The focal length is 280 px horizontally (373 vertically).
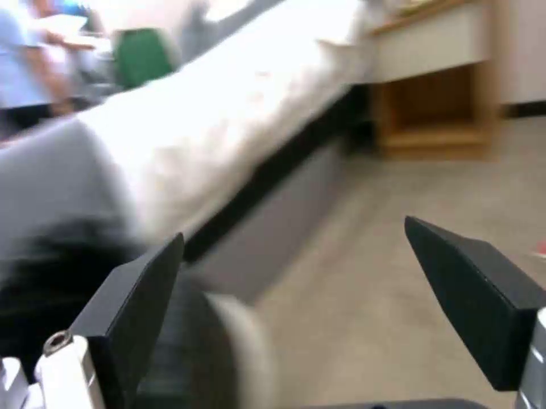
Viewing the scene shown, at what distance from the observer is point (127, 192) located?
584 millimetres

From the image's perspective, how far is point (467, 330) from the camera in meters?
0.09

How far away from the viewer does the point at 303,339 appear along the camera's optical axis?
69.3cm

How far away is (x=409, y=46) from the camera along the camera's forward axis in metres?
1.02

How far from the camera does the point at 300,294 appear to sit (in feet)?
2.69

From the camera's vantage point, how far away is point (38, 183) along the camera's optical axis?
0.50m

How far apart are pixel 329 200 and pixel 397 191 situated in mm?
266

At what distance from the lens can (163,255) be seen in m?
0.11

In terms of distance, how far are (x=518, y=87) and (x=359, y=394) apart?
3.823 ft

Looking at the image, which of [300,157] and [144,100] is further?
[300,157]

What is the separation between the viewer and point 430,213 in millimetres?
885

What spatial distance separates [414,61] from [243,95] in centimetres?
67.5

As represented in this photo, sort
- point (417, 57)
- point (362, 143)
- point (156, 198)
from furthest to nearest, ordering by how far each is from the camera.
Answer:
point (362, 143) → point (417, 57) → point (156, 198)

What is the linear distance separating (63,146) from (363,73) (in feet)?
3.51

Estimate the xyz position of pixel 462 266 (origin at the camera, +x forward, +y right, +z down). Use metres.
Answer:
(0.093, 0.063, 0.016)

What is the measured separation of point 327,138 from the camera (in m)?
1.17

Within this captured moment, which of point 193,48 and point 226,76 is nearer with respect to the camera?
point 226,76

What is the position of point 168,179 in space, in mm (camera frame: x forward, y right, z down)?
(643, -240, -37)

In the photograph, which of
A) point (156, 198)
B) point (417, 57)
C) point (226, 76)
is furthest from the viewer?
point (417, 57)

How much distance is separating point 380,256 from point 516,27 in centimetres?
89.0

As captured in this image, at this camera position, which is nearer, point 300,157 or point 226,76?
point 226,76

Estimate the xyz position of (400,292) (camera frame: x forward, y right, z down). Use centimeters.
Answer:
(70.0, 31.9, 17.1)

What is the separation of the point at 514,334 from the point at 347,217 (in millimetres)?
981
